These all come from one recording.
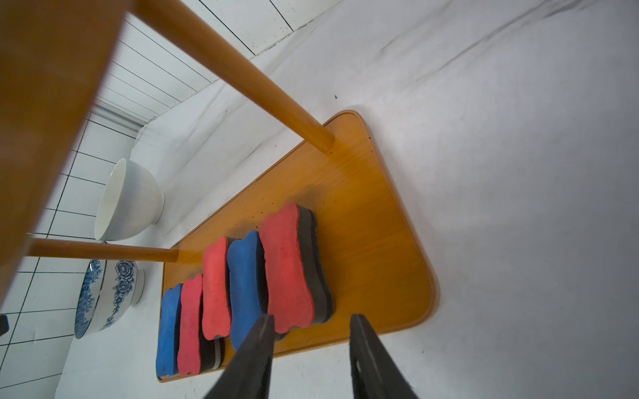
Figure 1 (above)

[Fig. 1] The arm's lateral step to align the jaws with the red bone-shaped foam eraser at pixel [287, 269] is 15mm left.
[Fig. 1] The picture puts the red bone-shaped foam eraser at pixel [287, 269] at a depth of 135mm.
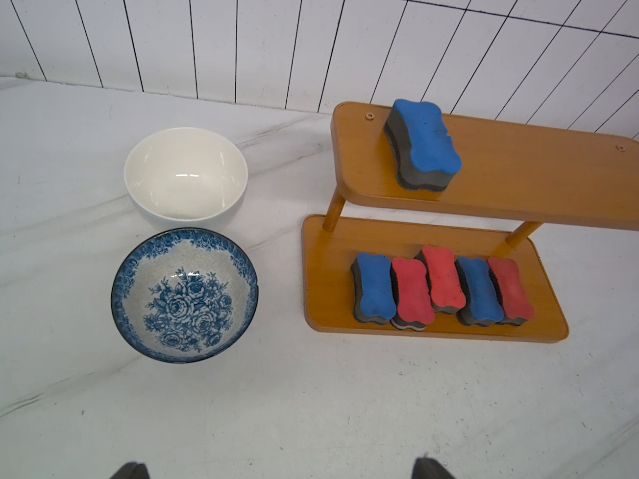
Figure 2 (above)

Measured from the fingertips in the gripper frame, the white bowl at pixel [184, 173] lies 96mm left, 27mm up and 320mm forward.
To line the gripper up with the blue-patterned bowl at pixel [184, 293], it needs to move 83mm left.
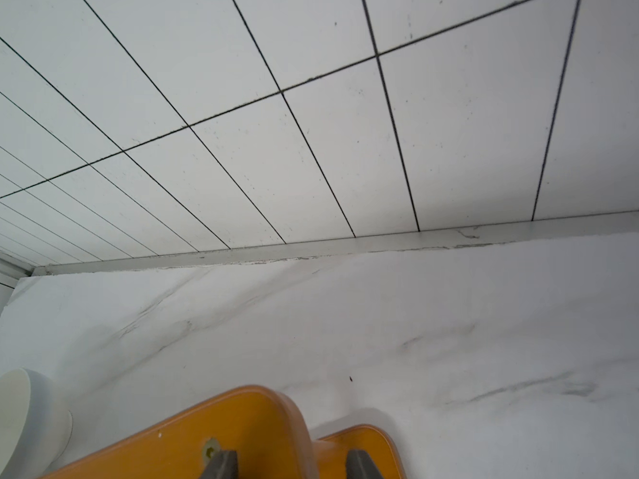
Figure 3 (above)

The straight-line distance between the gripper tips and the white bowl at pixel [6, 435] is 393mm.
